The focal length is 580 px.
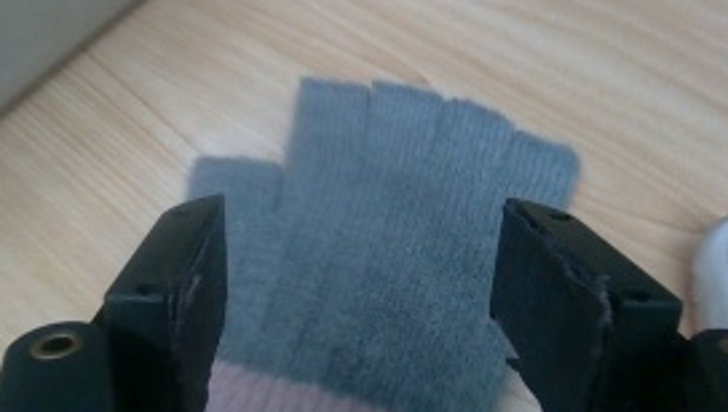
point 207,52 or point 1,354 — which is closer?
point 1,354

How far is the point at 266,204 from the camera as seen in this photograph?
17.3 cm

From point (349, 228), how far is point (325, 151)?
30mm

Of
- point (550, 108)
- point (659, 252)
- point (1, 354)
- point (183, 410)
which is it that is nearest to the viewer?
point (183, 410)

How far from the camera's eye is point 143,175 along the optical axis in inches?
7.28

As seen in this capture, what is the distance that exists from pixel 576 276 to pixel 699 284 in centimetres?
10.7

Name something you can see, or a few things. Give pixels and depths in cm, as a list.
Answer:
- grey glove [394, 228]: 16.9 cm

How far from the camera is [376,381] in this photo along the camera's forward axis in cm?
14.4

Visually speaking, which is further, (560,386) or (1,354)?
(1,354)

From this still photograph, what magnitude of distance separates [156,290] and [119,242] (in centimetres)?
11.8

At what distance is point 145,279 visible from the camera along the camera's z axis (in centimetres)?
6.9

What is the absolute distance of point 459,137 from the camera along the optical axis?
0.611ft

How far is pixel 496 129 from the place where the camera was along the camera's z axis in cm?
18.9

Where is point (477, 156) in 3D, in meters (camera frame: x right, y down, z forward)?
(0.034, -0.015, 0.184)

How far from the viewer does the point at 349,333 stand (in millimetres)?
151

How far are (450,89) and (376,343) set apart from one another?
0.332 feet

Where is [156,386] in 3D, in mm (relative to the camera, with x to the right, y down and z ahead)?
(-25, 22, 68)

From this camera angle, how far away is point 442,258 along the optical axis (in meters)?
0.166
